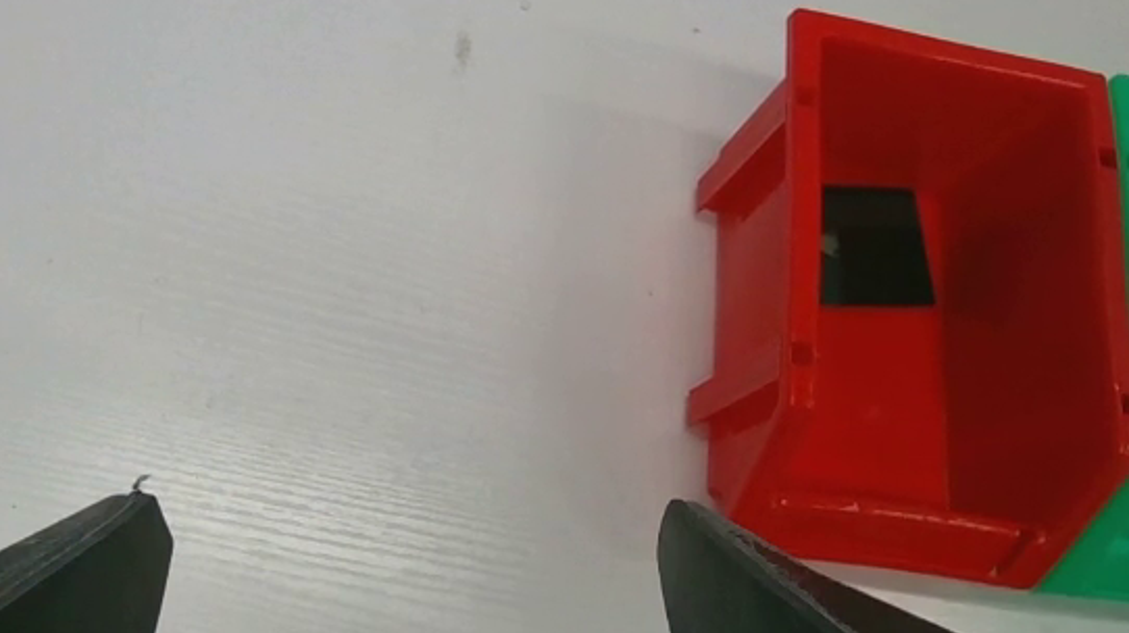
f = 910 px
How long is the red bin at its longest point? 181 mm
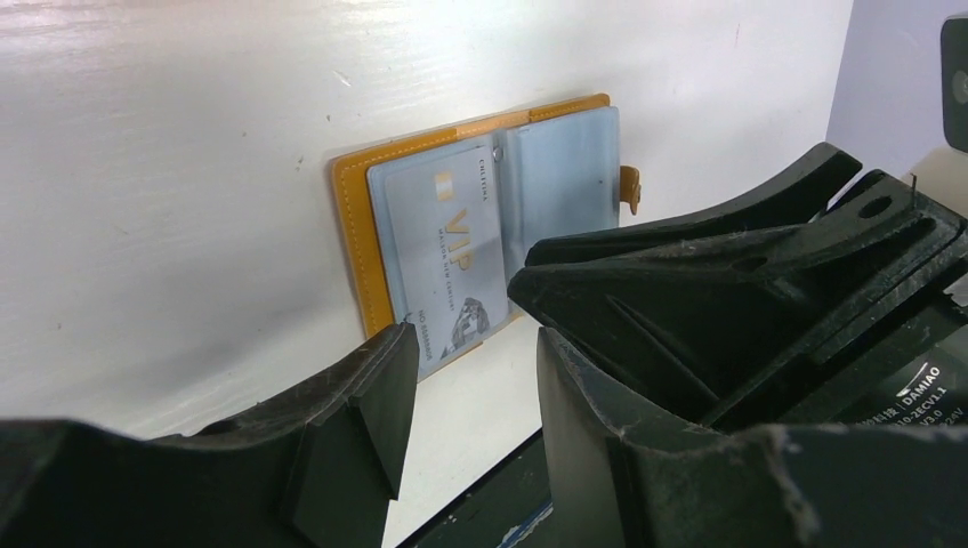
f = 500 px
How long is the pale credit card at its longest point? 87 mm
